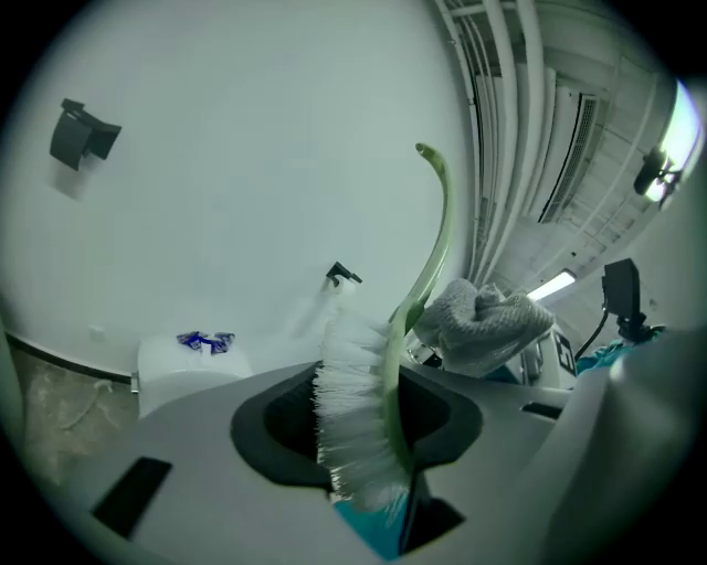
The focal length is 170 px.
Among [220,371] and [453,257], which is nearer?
[220,371]

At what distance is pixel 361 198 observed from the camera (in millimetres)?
711

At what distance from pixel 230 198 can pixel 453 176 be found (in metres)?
1.415

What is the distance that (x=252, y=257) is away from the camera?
563mm

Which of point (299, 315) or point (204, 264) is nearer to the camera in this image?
point (204, 264)

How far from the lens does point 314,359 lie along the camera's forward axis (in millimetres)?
1282

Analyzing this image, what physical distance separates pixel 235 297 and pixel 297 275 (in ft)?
0.925

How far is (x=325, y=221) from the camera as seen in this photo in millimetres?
672

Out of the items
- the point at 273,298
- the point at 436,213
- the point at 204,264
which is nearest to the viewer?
the point at 204,264

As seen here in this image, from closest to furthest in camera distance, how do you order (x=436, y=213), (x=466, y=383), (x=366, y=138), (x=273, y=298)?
1. (x=466, y=383)
2. (x=366, y=138)
3. (x=273, y=298)
4. (x=436, y=213)

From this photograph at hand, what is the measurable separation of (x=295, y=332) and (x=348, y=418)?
37.84 inches

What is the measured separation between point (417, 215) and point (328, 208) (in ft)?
2.208

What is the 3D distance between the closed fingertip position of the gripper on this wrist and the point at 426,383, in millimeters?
48

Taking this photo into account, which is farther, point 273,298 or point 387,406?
point 273,298

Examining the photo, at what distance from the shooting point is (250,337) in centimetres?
75.2

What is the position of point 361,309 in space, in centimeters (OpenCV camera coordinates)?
(6.9, 21.0, 127.8)

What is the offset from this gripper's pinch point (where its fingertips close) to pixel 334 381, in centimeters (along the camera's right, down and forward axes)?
(-1.9, 0.6, -2.0)

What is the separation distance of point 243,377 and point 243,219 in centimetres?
52.9

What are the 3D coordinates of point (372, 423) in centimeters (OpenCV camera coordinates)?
(1.1, 8.0, 7.8)

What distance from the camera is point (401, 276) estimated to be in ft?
4.536

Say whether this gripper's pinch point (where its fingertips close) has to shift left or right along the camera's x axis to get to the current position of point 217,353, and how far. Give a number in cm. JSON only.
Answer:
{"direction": "left", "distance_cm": 43.9}

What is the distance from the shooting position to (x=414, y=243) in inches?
47.69

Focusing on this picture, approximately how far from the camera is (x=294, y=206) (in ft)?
1.832

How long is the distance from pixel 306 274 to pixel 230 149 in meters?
0.568

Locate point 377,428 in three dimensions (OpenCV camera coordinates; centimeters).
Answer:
(1.4, 8.3, 7.6)

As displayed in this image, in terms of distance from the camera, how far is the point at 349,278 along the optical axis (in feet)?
2.814

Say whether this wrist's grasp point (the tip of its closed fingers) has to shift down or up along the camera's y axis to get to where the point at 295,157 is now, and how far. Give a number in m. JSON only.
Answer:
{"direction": "up", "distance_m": 0.466}
